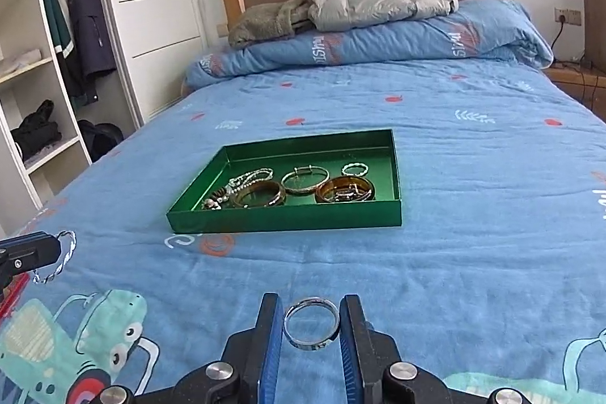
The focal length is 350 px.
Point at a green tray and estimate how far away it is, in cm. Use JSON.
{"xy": [370, 147], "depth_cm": 56.4}
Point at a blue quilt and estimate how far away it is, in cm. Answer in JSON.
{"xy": [543, 265], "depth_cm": 28.9}
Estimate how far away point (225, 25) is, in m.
1.858
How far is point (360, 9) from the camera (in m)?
1.172
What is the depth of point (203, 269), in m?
0.381
